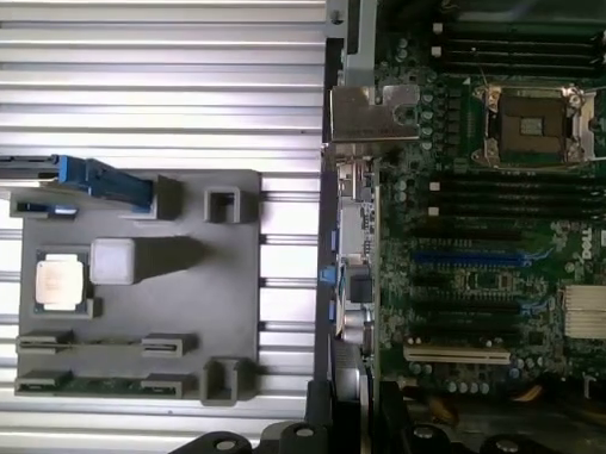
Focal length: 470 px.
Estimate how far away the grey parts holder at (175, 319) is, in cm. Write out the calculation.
True size ≈ 21.8 cm
Opposite edges: (22, 278), (258, 289)
Apparent size = √((258 - 22)² + (289 - 278)²) = 236 px
Distance from the camera = focal length · true size / apparent size = 470 · 21.8 / 236 = 43.4 cm
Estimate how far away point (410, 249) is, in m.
0.40
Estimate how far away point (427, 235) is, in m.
0.40
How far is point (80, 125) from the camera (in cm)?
44.2
